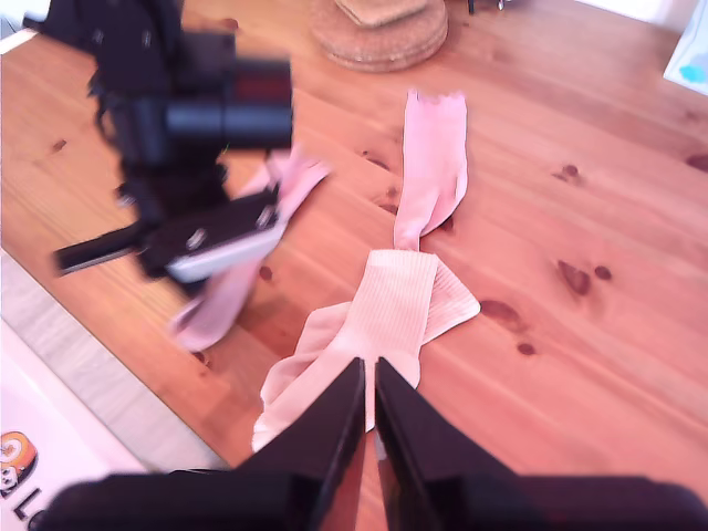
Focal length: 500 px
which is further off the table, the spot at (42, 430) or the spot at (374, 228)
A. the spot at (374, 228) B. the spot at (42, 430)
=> B
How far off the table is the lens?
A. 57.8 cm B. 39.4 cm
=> B
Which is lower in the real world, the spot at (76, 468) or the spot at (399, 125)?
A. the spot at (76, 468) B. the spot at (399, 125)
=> B
